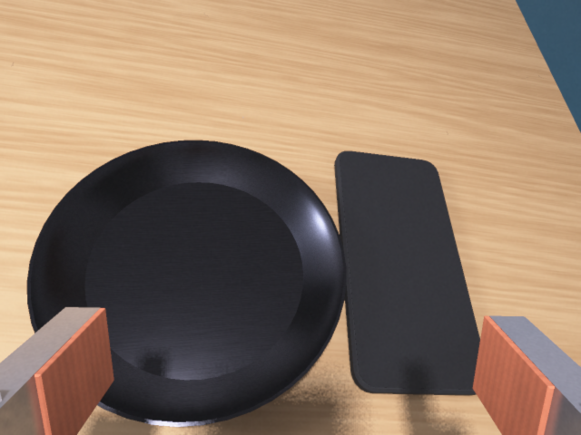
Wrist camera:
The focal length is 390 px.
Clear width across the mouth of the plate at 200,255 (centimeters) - 15 cm
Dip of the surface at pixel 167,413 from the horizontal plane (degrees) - 45°
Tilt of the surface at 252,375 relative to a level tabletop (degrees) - 35°
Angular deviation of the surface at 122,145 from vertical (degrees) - 90°
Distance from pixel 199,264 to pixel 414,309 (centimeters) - 12 cm
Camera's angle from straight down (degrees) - 33°
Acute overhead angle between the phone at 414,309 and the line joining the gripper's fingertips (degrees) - 89°
